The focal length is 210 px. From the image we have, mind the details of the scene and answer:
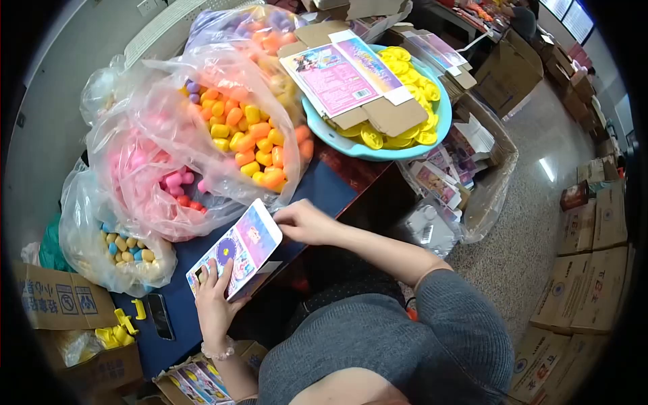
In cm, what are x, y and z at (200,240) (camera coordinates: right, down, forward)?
(-31.8, 11.8, 46.9)

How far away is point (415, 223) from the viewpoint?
22.89 inches

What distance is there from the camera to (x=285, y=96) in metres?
0.406

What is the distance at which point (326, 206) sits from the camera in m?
0.472

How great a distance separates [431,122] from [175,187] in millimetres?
625

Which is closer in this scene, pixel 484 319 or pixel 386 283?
pixel 484 319

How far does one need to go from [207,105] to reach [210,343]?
1.765 feet

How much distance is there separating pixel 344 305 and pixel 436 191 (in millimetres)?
621

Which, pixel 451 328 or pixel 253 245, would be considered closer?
pixel 451 328

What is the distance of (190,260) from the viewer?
45.3 cm

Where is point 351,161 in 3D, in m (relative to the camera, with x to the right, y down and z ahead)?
(0.069, -0.080, 0.499)

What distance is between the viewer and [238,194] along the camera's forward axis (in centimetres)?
41.2

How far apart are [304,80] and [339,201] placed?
0.897 ft

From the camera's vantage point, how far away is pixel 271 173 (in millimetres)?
435

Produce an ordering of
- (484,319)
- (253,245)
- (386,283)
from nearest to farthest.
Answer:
(484,319) → (253,245) → (386,283)

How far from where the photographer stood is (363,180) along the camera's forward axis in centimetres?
48.9

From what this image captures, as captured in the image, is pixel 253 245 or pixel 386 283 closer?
pixel 253 245

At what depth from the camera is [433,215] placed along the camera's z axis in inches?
22.94

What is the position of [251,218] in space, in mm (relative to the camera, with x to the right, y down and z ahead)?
(-136, 45, 385)

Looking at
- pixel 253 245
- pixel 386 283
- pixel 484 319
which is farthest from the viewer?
pixel 386 283

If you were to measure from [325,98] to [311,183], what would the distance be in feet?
0.684

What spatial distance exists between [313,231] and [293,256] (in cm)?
14.9

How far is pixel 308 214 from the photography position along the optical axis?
1.120 feet
